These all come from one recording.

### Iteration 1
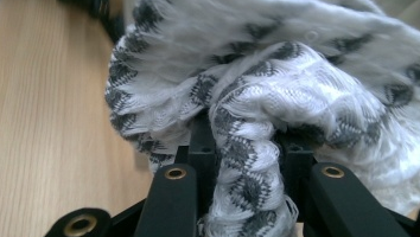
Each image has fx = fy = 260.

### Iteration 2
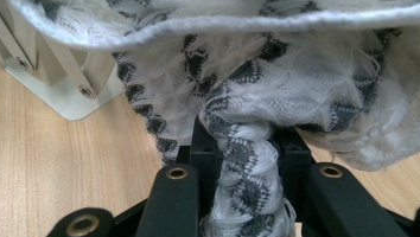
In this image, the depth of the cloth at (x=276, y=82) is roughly 7 centimetres.
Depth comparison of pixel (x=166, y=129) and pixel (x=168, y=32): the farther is pixel (x=166, y=129).
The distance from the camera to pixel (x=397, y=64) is 7 centimetres.
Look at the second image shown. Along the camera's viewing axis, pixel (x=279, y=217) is 7 centimetres out.

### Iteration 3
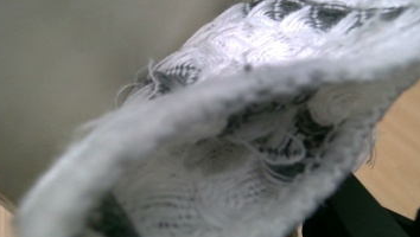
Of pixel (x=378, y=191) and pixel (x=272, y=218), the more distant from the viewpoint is pixel (x=378, y=191).
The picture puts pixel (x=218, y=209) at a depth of 7 centimetres.
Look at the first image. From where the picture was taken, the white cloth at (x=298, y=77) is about 7 centimetres away.
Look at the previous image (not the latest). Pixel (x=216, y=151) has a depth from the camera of 7 centimetres.

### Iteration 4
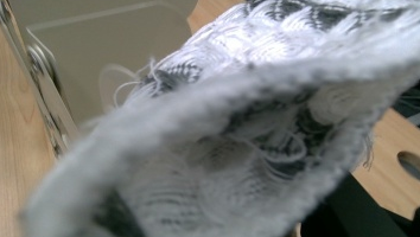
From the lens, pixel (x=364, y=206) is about 6 centimetres away.
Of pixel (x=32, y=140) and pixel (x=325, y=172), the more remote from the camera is pixel (x=32, y=140).
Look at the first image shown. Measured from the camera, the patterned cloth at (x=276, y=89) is 7 centimetres away.
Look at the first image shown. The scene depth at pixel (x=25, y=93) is 18 centimetres.
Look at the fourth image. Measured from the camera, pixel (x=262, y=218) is 6 centimetres away.
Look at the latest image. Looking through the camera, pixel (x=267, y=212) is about 7 centimetres away.
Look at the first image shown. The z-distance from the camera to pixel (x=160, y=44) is 8 centimetres.
